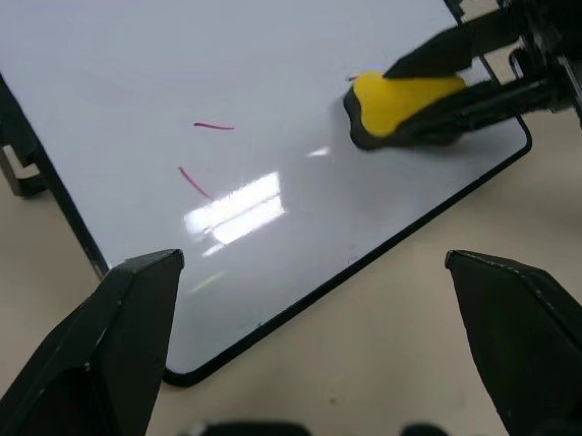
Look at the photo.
Measure point 550,6 to point 258,216, straight line. (in cm)
Roughly 15.3 cm.
I'm checking: point 317,223 further than 10 cm from the camera? Yes or no?
Yes
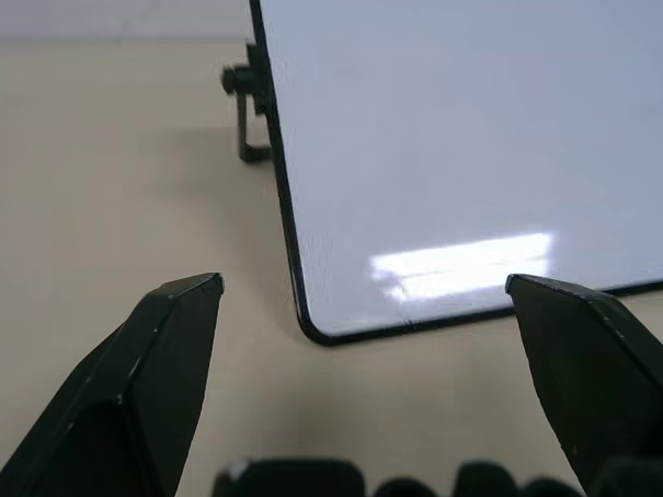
Measure point 442,194 to point 643,457, straight line. (in cm)
Roughly 14.2 cm.
I'm checking: point 347,354 further than 8 cm from the camera? Yes or no?
Yes
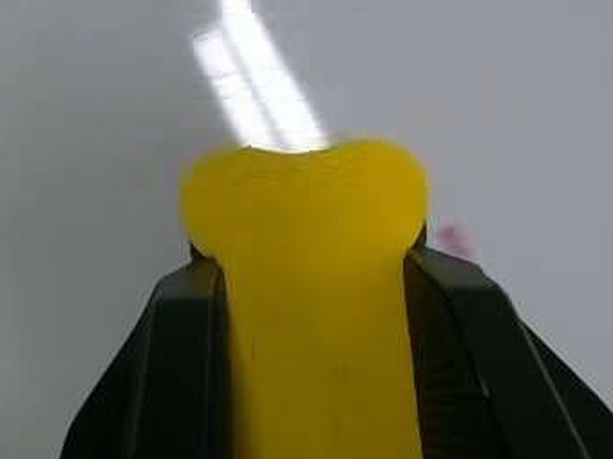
Measure point 196,402 to point 474,414, straight line. (in cm)
Roughly 2.6 cm.
I'm checking: point 474,414 further than 10 cm from the camera? Yes or no?
No
